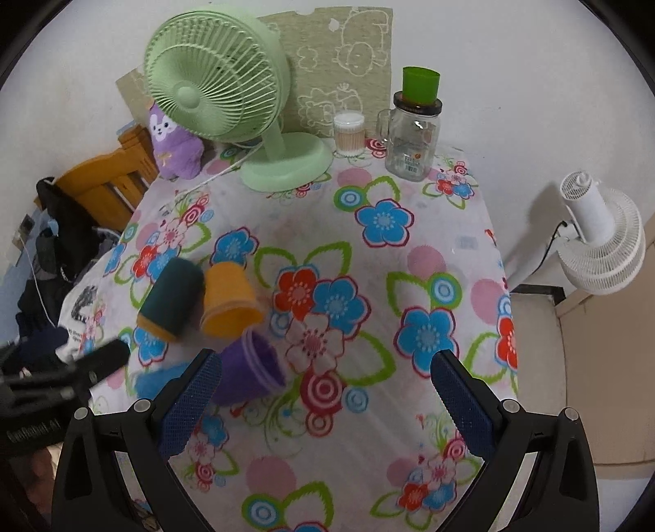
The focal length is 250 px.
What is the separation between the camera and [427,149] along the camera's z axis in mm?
323

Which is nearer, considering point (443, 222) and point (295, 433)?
point (295, 433)

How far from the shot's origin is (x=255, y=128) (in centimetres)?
27.8

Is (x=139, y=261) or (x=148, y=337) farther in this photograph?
(x=139, y=261)

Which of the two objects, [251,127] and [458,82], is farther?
[458,82]

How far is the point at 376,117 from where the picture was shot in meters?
0.417

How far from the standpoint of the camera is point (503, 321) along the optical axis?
0.861ft

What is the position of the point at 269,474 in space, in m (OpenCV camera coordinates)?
(-0.062, 0.214, 0.212)

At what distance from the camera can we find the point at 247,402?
25.3 centimetres

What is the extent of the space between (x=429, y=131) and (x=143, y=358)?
532mm

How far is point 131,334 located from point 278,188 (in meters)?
0.344

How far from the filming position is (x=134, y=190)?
22.71 inches

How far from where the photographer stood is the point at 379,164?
41.2cm

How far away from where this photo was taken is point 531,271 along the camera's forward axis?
52.6 centimetres

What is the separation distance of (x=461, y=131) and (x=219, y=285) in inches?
20.73

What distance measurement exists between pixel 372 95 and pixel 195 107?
320mm

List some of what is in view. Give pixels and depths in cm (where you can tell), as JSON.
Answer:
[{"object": "teal cup", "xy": [172, 299], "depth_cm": 27.3}, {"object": "white fan", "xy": [601, 236]}, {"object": "purple cup", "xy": [250, 370], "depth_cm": 20.4}]

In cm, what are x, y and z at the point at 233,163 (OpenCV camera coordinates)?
(-19.3, -24.4, 46.3)
